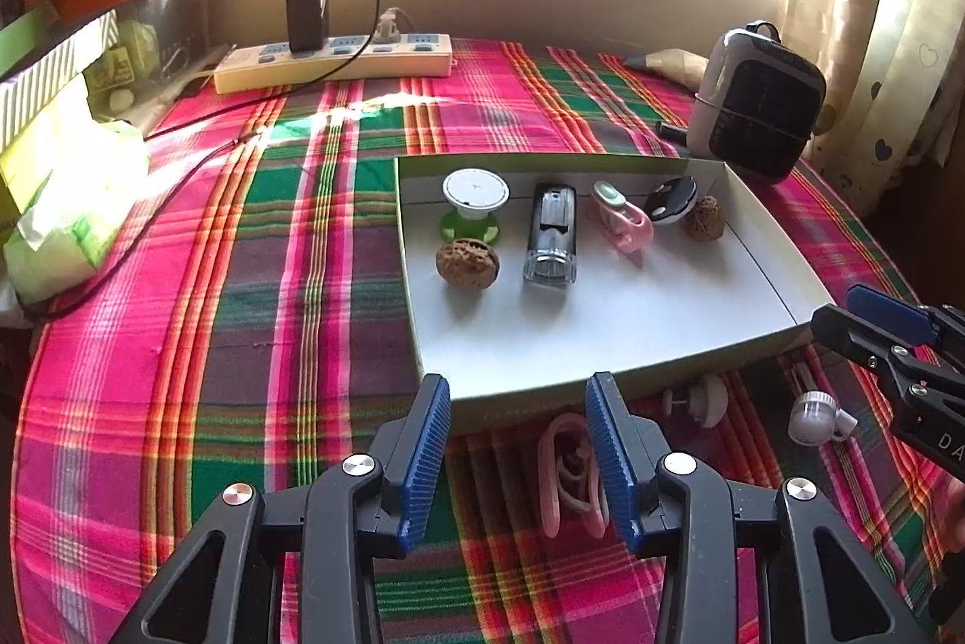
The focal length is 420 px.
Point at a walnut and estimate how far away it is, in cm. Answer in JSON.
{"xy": [468, 264], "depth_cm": 19.2}
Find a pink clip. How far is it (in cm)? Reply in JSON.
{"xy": [578, 469], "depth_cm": 15.0}
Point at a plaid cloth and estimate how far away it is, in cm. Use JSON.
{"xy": [246, 347], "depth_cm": 16.7}
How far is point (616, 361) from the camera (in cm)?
19.7
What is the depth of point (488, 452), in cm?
15.9
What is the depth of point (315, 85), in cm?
34.5
